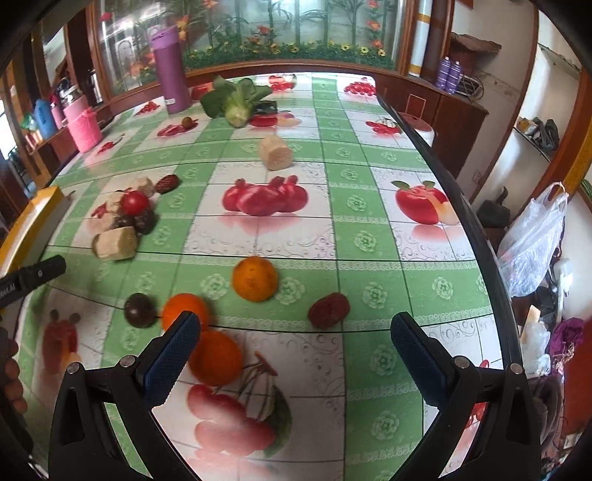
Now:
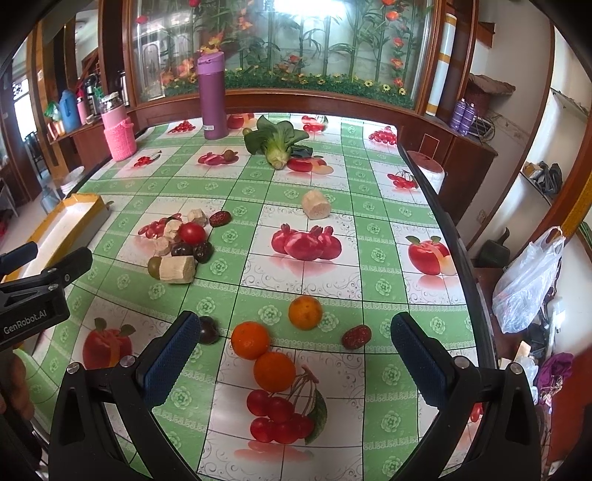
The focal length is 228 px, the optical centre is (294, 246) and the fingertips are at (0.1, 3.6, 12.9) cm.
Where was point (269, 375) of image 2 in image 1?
[210, 365]
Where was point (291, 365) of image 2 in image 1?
[239, 351]
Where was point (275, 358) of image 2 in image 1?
[216, 341]
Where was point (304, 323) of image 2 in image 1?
[250, 293]
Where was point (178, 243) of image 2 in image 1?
[121, 216]
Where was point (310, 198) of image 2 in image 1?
[266, 144]
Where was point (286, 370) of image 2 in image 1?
[232, 358]
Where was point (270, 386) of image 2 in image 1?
[212, 380]
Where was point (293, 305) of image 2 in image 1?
[236, 269]
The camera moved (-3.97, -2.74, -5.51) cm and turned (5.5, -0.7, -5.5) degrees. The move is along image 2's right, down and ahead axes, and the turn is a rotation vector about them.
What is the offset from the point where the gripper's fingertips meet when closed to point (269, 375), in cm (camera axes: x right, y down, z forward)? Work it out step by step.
Same point in image 1: (210, 365)
Lens distortion: too large to triangulate
Estimated depth ~ 15.9 cm
Right of the camera ~ -1.9 cm
Down from the camera ~ 10.2 cm
From the fingertips = (right, down, depth) - fingertips = (-1.9, 10.2, 15.9) - (0.1, 3.6, 12.9) = (-2.0, 6.6, 3.0) cm
Between the fingers? no
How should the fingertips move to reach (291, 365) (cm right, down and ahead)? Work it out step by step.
Same point in image 1: (239, 351)
Lens distortion: too large to triangulate
Estimated depth ~ 16.9 cm
Right of the camera ~ -0.2 cm
Down from the camera ~ 9.7 cm
From the fingertips = (right, down, depth) - fingertips = (-0.2, 9.7, 16.9) - (0.1, 3.6, 12.9) = (-0.3, 6.1, 4.0) cm
Between the fingers? no
